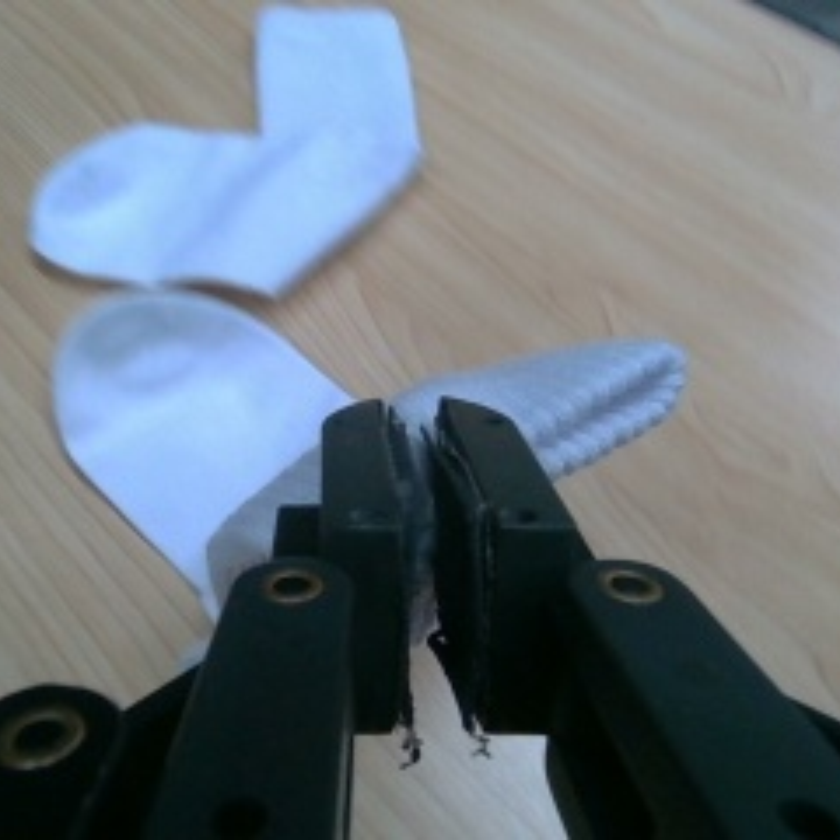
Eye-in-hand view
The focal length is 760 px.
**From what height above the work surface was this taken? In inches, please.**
9.5 inches.

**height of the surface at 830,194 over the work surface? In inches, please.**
0.0 inches.

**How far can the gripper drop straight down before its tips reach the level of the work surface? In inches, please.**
5.4 inches.

